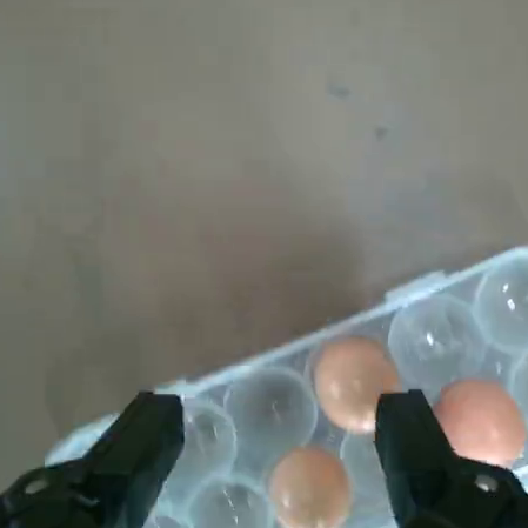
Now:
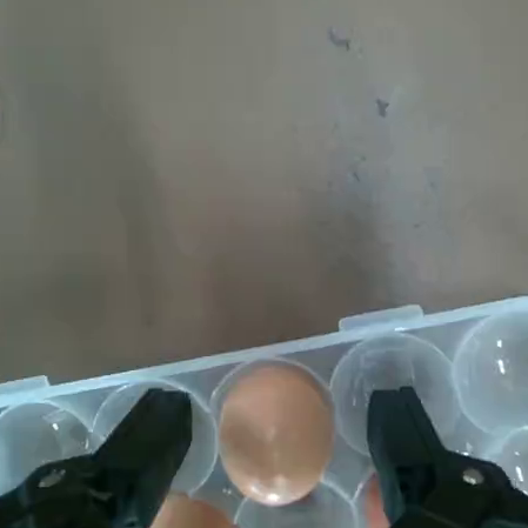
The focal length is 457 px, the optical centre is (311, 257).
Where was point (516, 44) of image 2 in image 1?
[471, 60]
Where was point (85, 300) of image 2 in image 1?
[188, 322]
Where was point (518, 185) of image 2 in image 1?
[495, 166]
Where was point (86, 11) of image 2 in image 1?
[144, 107]
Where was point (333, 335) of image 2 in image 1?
[382, 307]
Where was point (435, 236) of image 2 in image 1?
[441, 218]
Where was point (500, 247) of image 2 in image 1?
[492, 215]
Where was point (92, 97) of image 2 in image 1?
[162, 169]
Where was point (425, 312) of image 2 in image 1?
[446, 274]
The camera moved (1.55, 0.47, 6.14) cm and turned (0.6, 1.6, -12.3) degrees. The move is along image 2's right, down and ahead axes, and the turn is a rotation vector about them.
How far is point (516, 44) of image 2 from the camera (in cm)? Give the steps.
Match in image 1: (471, 60)
Lens distortion: small
Corrected for the turn = (471, 60) rotated by (-0.6, -1.6, 12.3) degrees = (493, 104)
Shift in y = 104 - 44 = 60 px
Pixels from centre = 104 - 257 = -153 px
Depth = (focal length · move down - pixels from centre · move ahead) / shift = (457 · 0.47 - (-153) · 6.14) / 60 = (214.79 - (-939.42)) / 60 = 1154.21 / 60 = 19.2 cm
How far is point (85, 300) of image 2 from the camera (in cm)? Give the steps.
Match in image 1: (188, 322)
Lens distortion: small
Corrected for the turn = (188, 322) rotated by (-0.6, -1.6, 12.3) degrees = (162, 298)
Shift in x = 162 - 85 = 77 px
Pixels from centre = 162 - 311 = -149 px
Depth = (focal length · move right - pixels from centre · move ahead) / shift = (457 · 1.55 - (-149) · 6.14) / 77 = (708.35 - (-914.86)) / 77 = 1623.21 / 77 = 21.1 cm
